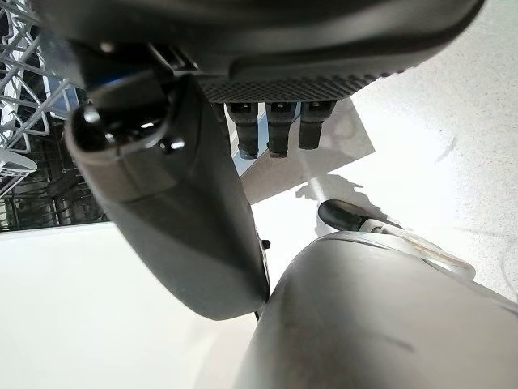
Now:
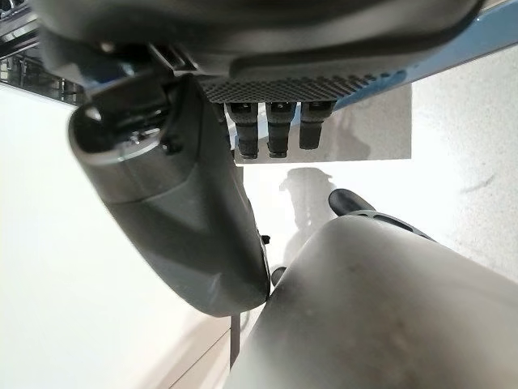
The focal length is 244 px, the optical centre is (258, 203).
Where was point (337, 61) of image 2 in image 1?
on the gripper
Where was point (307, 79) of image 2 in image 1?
on the gripper
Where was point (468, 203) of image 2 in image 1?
[444, 170]
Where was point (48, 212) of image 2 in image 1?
[54, 324]
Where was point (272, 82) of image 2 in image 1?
on the gripper
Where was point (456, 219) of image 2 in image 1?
[441, 188]
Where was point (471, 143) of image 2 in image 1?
[421, 118]
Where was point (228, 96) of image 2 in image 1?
on the gripper
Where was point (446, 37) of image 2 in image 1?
on the gripper
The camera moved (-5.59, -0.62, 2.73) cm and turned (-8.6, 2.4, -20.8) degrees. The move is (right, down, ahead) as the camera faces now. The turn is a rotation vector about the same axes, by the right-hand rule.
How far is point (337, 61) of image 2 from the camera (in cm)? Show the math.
Match in image 1: it moves with the camera, so can't triangulate
Estimated depth ≈ 5.2 cm
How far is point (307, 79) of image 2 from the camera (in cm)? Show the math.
Match in image 1: it moves with the camera, so can't triangulate
Estimated depth ≈ 6.2 cm
